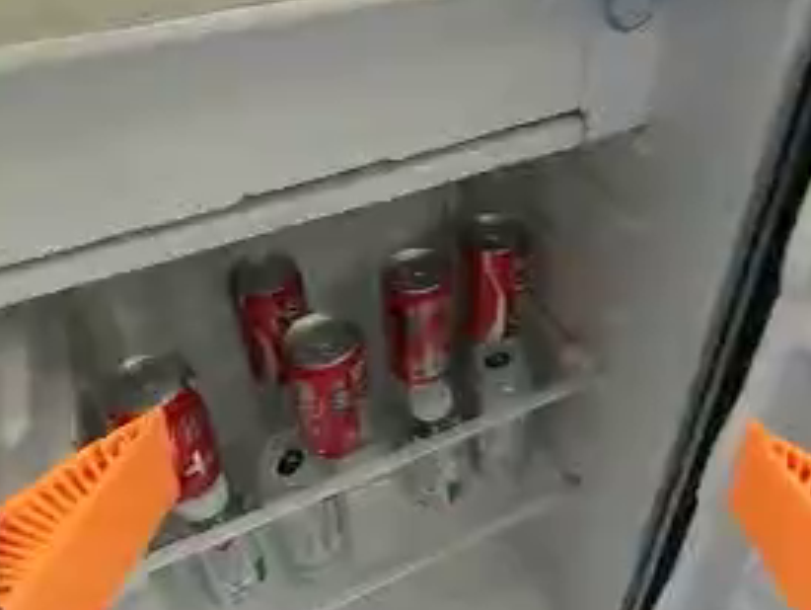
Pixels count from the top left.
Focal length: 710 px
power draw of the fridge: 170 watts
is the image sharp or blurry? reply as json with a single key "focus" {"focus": "blurry"}
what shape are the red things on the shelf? they're cylindrical, like typical drink cans.
For a 2.4 cm opening, is the can seen at (327, 389) narrow enough? Reply YES or NO. NO
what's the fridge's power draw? 170 watts
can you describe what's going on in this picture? an open fridge has several red drink cans standing on a clear shelf, with more containers visible below. orange gripper fingers stick in from the left and right edges, and the fridge door seal runs down the right side.
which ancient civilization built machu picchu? the inca
